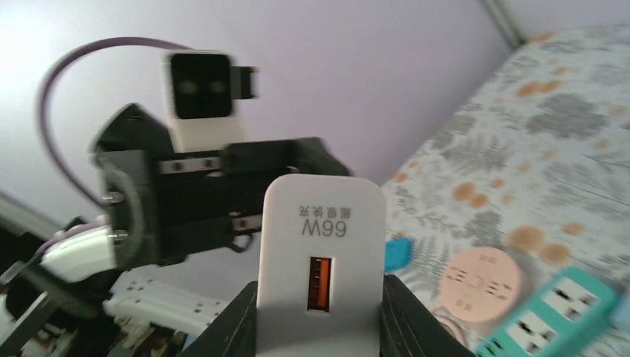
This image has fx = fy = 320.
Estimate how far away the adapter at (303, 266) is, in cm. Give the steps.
True size ≈ 3.1 cm
Edges: (260, 264), (383, 270)
Size in pixels = √((383 - 260)² + (270 - 264)²) = 123 px
Depth = focal length · true size / size in pixels = 320 · 3.1 / 123 = 8.1 cm
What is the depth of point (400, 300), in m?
0.074
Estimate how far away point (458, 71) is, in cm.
73.7
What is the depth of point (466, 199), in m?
0.528
